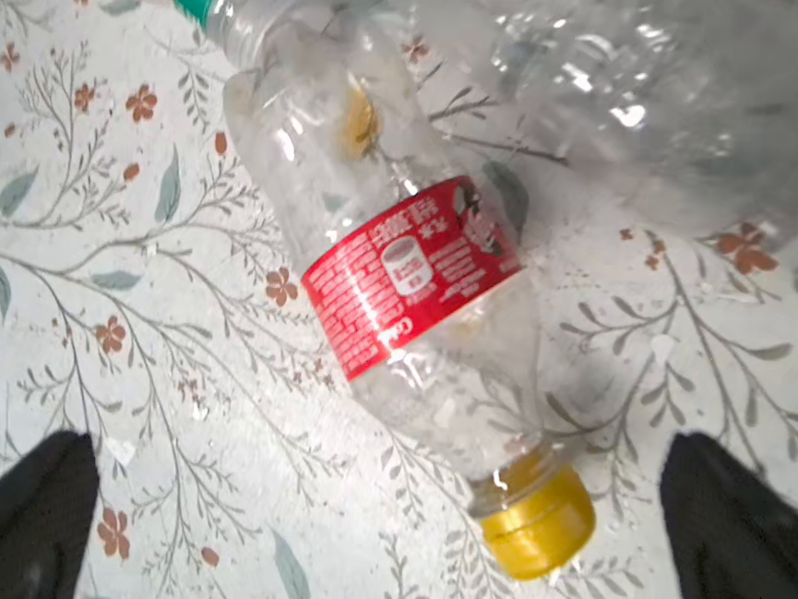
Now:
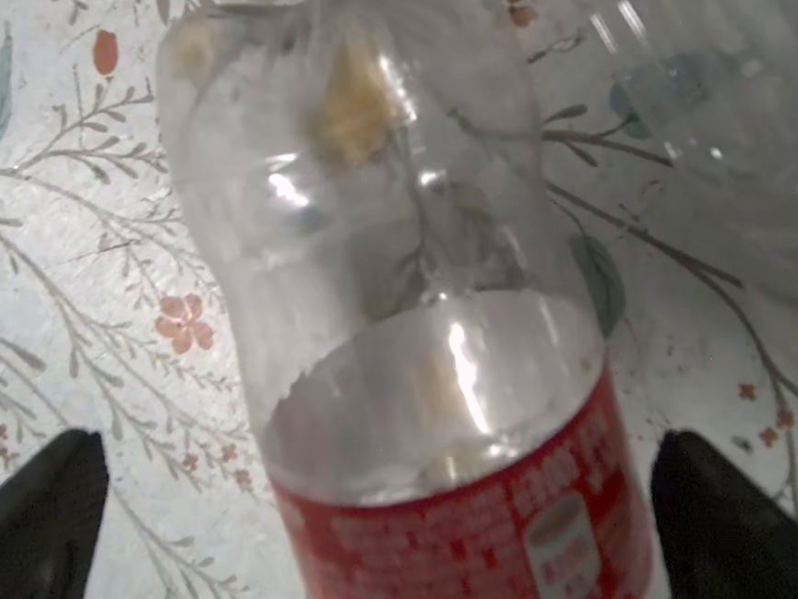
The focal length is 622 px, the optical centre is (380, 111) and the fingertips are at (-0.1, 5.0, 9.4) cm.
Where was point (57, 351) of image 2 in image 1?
[217, 323]
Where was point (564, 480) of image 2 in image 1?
[400, 230]
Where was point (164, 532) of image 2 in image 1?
[290, 431]
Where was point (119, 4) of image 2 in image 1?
[223, 115]
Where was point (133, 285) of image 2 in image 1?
[251, 271]
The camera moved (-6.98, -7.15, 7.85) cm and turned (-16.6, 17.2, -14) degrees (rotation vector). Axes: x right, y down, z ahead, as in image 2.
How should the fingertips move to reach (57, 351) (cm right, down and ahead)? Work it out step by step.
In image 1: (217, 323)
Lens distortion: small
Without the rotation = (217, 323) rotated by (16.6, -17.2, 14) degrees = (-23, 78)
Shift in y = 78 - 351 = -273 px
Pixels from centre = 78 - 111 = -33 px
Depth = (focal length × move down - pixels from centre × move ahead) / shift = (622 × (-7.15) - (-33) × 7.85) / (-273) = (-4447.3 - (-259.05)) / (-273) = -4188.25 / (-273) = 15.3 cm
Right of the camera ≈ -7.9 cm
Down from the camera ≈ 5.5 cm
From the fingertips = (right, down, depth) - fingertips = (-7.9, 5.5, 15.3) - (-0.1, 5.0, 9.4) = (-7.8, 0.5, 5.9) cm
Between the fingers? no
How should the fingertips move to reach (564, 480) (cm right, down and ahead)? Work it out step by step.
In image 1: (400, 230)
Lens distortion: small
Without the rotation = (400, 230) rotated by (16.6, -17.2, 14) degrees = (202, 27)
Shift in y = 27 - 480 = -453 px
Pixels from centre = 27 - 111 = -84 px
Depth = (focal length × move down - pixels from centre × move ahead) / shift = (622 × (-7.15) - (-84) × 7.85) / (-453) = (-4447.3 - (-659.4)) / (-453) = -3787.9 / (-453) = 8.4 cm
Right of the camera ≈ 2.5 cm
Down from the camera ≈ 4.7 cm
From the fingertips = (right, down, depth) - fingertips = (2.5, 4.7, 8.4) - (-0.1, 5.0, 9.4) = (2.6, -0.3, -1.0) cm
Between the fingers? maybe
